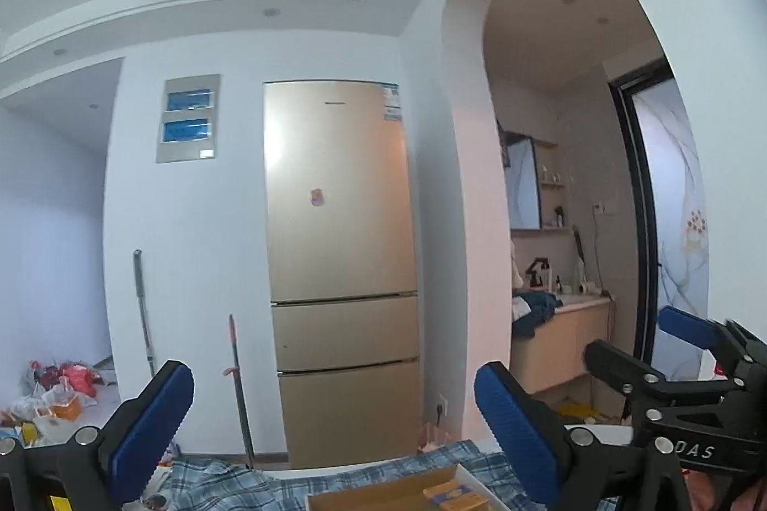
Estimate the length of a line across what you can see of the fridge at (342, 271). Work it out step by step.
Physical span ≈ 51.6 cm
Endpoints: (269, 276), (415, 267)
Span in the image = √((415 - 269)² + (276 - 267)²) = 146 px
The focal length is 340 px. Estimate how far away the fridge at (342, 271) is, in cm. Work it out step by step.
Distance = focal length × physical span / span in the image = 340 × 51.6 / 146 = 120.2 cm
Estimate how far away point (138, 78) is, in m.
1.506
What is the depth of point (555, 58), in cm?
152.9
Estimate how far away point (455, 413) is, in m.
1.400
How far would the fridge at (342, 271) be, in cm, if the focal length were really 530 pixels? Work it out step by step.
Distance = focal length × physical span / span in the image = 530 × 51.6 / 146 = 187.3 cm
